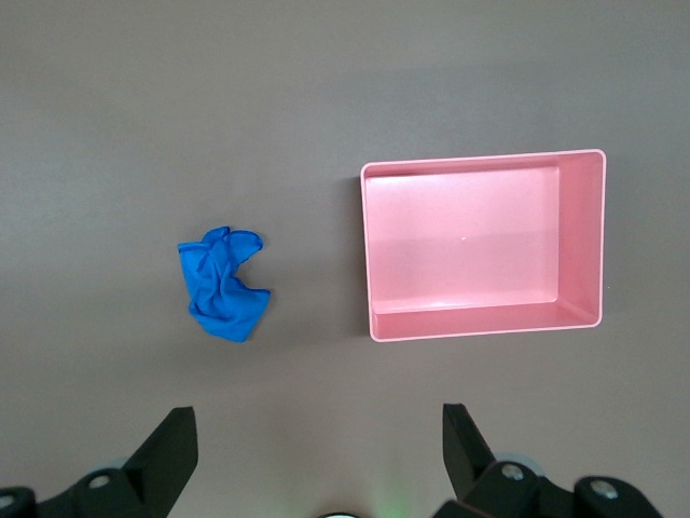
1. What is the distance between the camera and the brown worktop at (x=323, y=96)?
0.608 m
2. What is the distance between the camera and the blue rag at (x=224, y=284)?
0.618 m
3. What is the distance between the camera and the pink bin at (x=481, y=325)?
0.590 m
